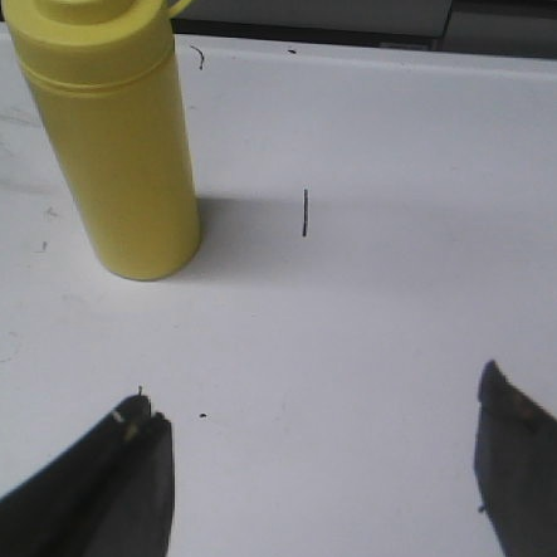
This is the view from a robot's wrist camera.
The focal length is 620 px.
the bottle at column 92, row 39 forward offset from the jaw tips along the gripper's axis = 14 cm
the bottle at column 92, row 39 offset above or below gripper aim (wrist camera) = 7 cm up
the bottle at column 92, row 39 left-right relation to gripper = left
